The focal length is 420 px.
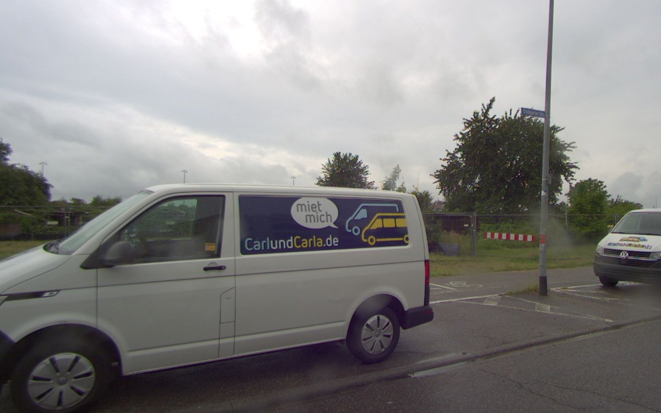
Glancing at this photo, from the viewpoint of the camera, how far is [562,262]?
1412 cm

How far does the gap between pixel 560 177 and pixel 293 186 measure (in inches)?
1627

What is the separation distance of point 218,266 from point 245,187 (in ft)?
2.59

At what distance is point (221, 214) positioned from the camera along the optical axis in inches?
162

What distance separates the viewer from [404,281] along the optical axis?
497cm

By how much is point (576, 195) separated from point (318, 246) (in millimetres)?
30012

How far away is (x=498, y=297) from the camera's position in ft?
26.9

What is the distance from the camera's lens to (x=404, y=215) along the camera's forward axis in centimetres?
512

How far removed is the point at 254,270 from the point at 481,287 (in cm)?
648

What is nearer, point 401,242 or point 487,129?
point 401,242

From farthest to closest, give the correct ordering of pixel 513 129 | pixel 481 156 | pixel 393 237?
pixel 481 156 > pixel 513 129 > pixel 393 237

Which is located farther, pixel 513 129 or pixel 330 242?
pixel 513 129

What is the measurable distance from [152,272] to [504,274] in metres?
9.53

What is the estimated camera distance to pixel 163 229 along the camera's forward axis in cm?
393

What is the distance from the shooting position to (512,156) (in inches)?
1377

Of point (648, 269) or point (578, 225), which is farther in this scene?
point (578, 225)

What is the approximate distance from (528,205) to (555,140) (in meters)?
5.72

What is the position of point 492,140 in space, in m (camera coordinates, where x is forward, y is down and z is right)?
(37.55, -5.78, 14.88)

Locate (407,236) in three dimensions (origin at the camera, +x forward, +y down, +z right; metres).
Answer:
(5.07, 0.35, 0.94)

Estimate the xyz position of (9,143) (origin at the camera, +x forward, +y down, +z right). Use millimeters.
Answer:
(40319, -5450, -28826)

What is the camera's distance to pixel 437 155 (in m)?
42.9

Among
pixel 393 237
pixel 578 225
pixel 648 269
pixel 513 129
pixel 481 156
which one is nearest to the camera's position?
pixel 393 237

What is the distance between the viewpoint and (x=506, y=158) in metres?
35.7
